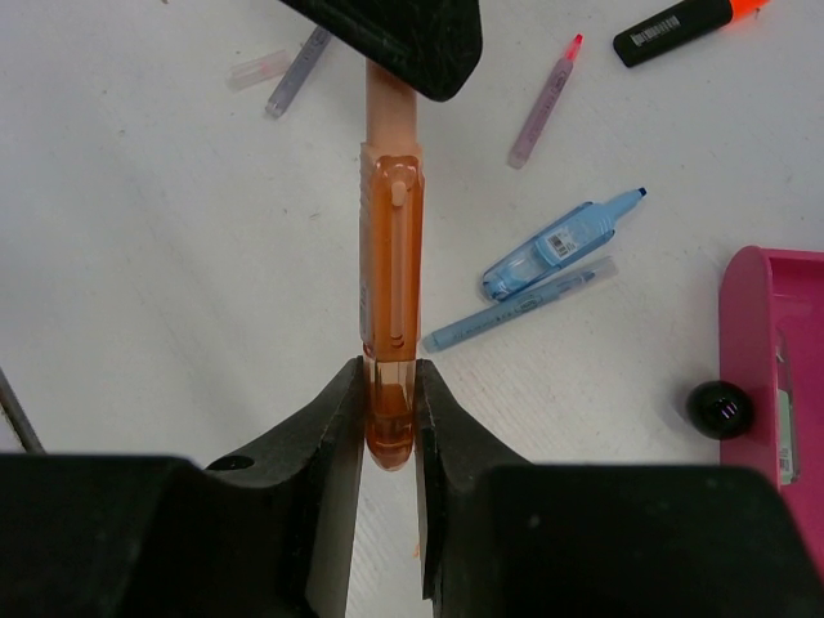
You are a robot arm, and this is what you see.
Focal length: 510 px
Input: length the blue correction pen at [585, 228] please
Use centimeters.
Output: Roughly 11.7 cm.
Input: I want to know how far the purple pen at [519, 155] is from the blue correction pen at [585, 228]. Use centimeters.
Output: Just about 6.3 cm.
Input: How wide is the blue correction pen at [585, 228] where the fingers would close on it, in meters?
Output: Maybe 0.025 m.
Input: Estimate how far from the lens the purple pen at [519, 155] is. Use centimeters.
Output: It's roughly 31.2 cm from the lens.
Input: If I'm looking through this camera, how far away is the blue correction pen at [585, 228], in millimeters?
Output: It's 293 mm away.
